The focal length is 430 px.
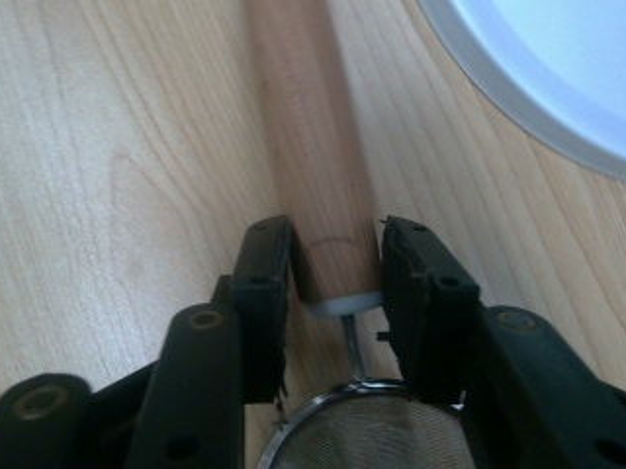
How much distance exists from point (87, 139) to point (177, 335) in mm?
78

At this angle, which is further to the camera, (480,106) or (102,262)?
(480,106)

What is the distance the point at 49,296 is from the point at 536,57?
6.05 inches

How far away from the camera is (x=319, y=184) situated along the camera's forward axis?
0.093 metres

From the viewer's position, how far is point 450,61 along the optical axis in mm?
134

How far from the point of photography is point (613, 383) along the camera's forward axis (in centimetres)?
14.0

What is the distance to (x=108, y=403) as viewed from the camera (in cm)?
6.0

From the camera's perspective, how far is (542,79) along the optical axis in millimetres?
126

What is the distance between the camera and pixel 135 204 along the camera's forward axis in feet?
0.383

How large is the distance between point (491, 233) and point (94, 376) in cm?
12.3

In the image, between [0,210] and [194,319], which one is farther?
[0,210]

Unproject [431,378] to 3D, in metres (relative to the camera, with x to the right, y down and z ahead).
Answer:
(0.020, 0.025, 0.075)

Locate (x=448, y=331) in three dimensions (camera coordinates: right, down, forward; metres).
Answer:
(0.023, 0.016, 0.072)

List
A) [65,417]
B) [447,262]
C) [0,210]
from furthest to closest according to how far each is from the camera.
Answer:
[0,210], [447,262], [65,417]

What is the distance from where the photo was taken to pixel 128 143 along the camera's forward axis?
4.60 inches

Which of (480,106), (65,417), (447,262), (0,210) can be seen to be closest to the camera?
(65,417)

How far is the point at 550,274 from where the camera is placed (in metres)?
0.137

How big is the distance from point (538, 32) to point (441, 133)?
1.55 inches

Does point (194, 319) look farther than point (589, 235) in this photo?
No

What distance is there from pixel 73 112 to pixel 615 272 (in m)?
0.173

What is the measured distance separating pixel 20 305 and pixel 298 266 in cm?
7.9

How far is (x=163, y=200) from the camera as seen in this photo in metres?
0.118

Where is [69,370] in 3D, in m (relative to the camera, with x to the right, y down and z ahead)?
(-0.066, 0.037, 0.112)
